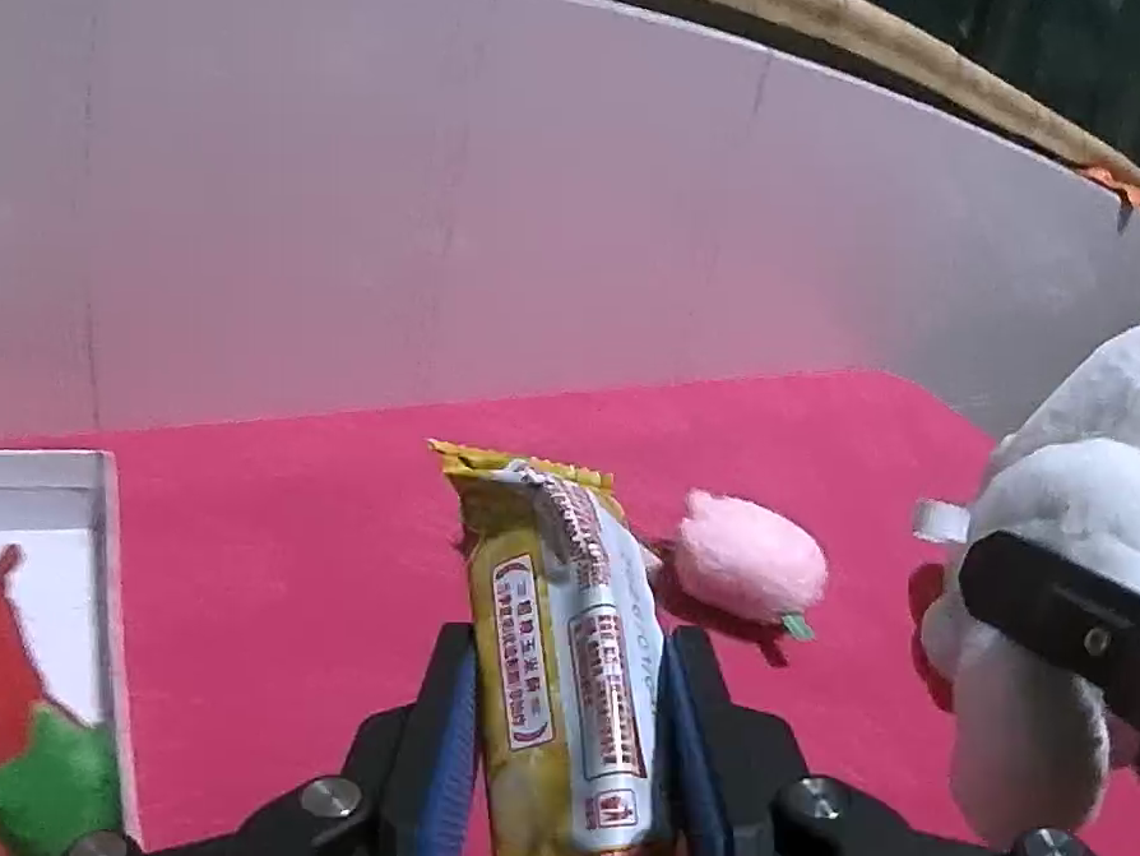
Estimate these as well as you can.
If the camera panned right, would the rabbit's distance from the centre of the view grow?
No.
Cropping away the half of the image without the pink plush ball, which half would be kept, left or right?
Right.
If the pink plush ball is pushed straight away from the rabbit, which way does the pink plush ball slide in the image, right or left?
Left.
